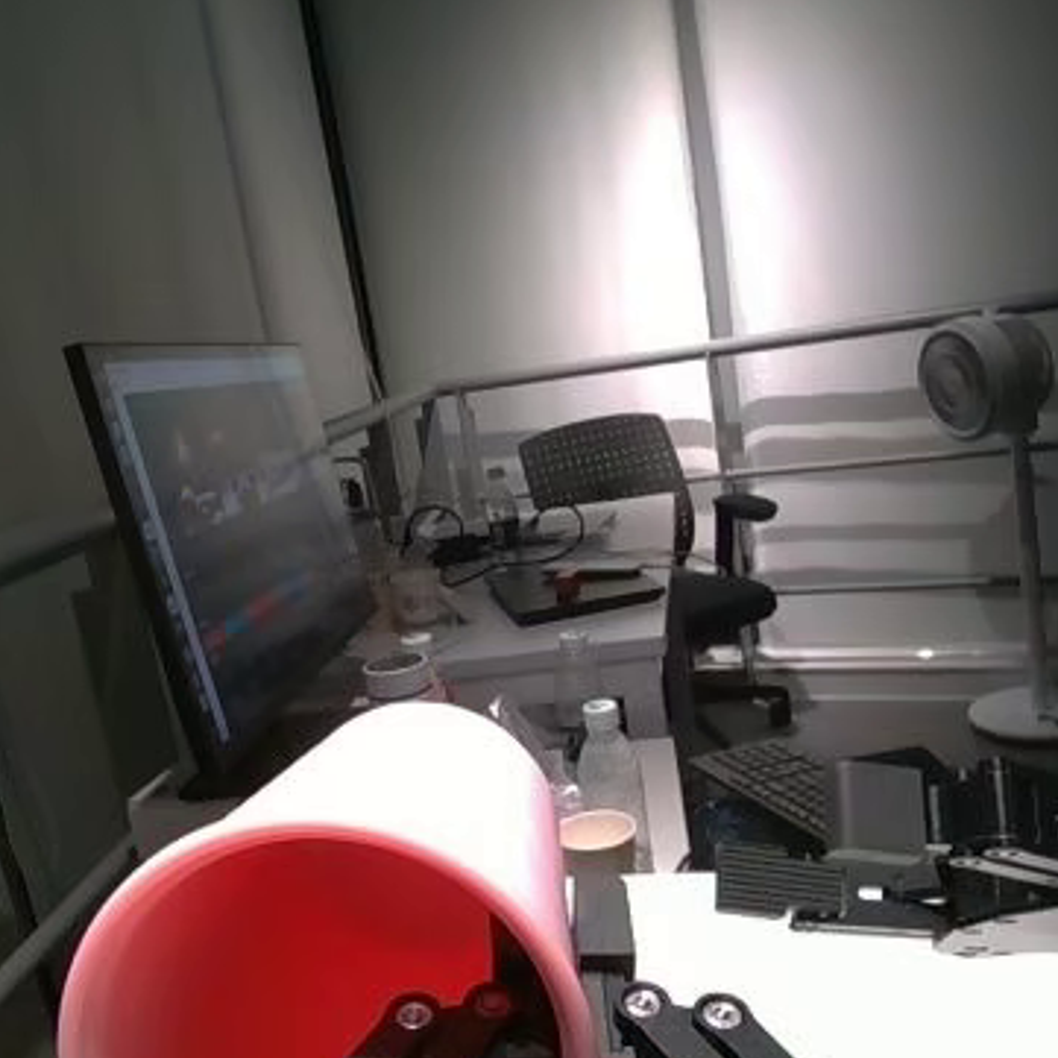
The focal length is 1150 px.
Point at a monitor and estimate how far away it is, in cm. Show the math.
Position in the image: (221, 546)
Endpoints: (180, 348), (289, 697)
Apparent span = √((289 − 180)² + (697 − 348)²) = 366 px
Physical span ≈ 35.6 cm
Depth = focal length × physical span / apparent span = 1150 × 35.6 / 366 = 111.9 cm
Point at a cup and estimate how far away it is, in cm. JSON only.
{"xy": [300, 965], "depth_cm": 19.8}
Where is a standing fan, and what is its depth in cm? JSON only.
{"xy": [992, 379], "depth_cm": 233.0}
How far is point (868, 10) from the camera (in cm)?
258.3
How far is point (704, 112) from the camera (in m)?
2.737
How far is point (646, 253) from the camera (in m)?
2.872
